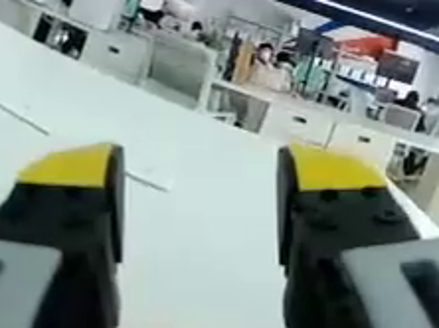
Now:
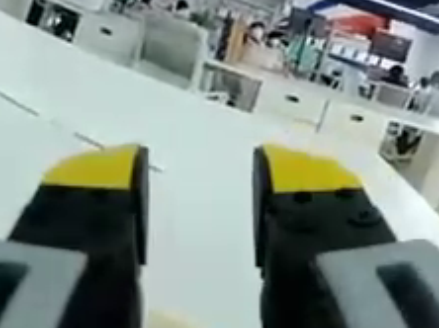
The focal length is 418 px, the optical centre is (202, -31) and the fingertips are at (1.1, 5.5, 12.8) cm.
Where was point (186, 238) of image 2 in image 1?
[193, 254]
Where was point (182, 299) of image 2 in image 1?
[186, 314]
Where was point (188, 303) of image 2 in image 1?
[192, 318]
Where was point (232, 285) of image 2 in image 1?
[237, 301]
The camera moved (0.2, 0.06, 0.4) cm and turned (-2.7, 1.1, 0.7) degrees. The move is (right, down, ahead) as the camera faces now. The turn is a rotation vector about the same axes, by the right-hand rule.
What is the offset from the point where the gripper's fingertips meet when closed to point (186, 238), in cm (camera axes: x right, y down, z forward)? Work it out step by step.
Match in image 1: (193, 254)
Lens distortion: too large to triangulate
Depth by eye ≈ 31.2 cm
Right of the camera ≈ -1.4 cm
Down from the camera ≈ 23.7 cm
Offset = (right, down, depth) - fingertips = (-1.4, 23.7, 31.2) - (1.1, 5.5, 12.8) = (-2.5, 18.2, 18.4) cm
If I closed now, would that point be between the fingertips? no
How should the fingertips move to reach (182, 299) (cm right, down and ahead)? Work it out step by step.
Match in image 1: (186, 314)
Lens distortion: too large to triangulate
Depth by eye ≈ 21.8 cm
Right of the camera ≈ -1.4 cm
Down from the camera ≈ 22.5 cm
Offset = (right, down, depth) - fingertips = (-1.4, 22.5, 21.8) - (1.1, 5.5, 12.8) = (-2.5, 17.0, 9.0) cm
If I closed now, would that point be between the fingertips? no
